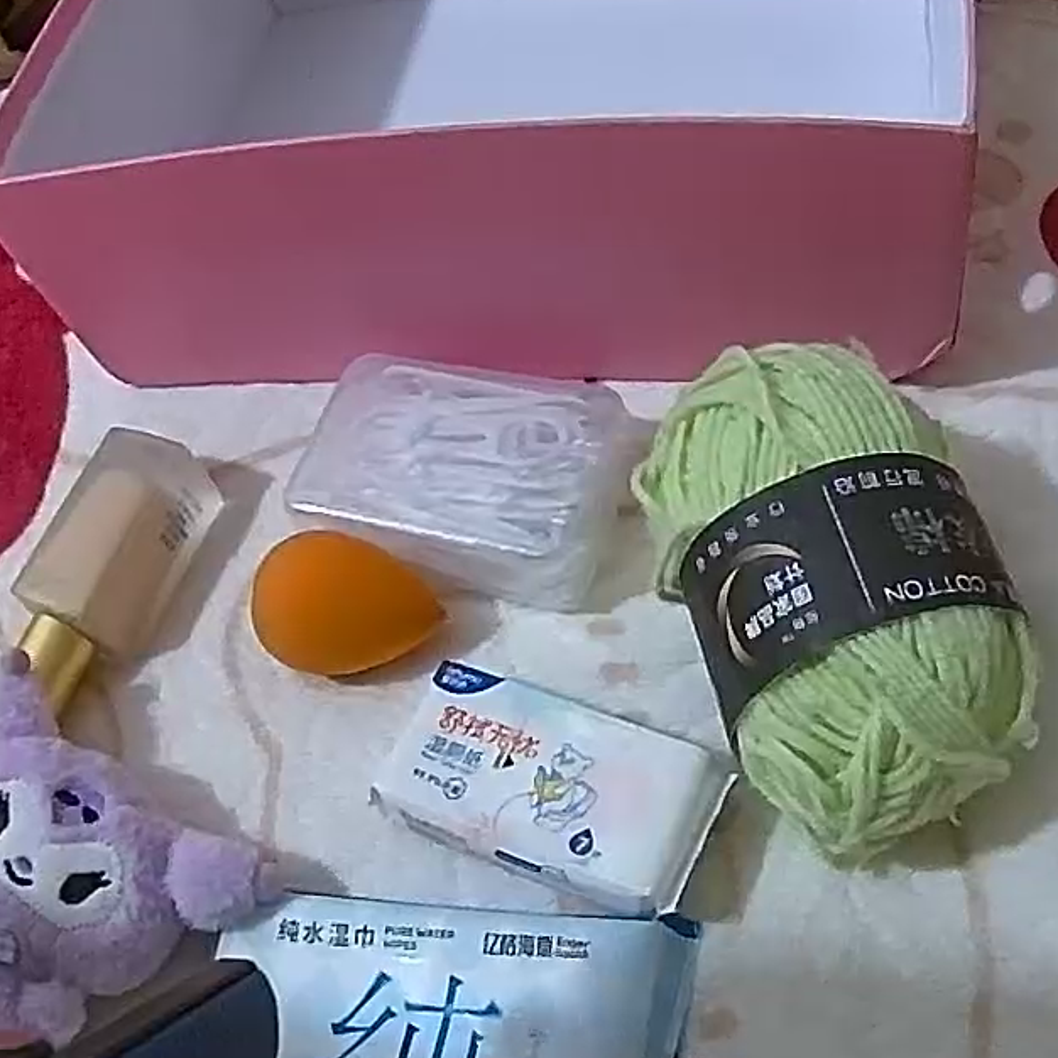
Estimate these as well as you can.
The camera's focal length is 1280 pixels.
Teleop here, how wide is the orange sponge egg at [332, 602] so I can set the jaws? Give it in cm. Roughly 4.8 centimeters.
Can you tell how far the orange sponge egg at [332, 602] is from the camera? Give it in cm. Roughly 32.3 centimeters.
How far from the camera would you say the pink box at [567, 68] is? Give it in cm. Roughly 42.2 centimeters.
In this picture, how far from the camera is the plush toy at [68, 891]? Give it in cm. Roughly 29.1 centimeters.
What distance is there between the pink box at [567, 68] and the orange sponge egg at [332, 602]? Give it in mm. Roughly 233 millimeters.
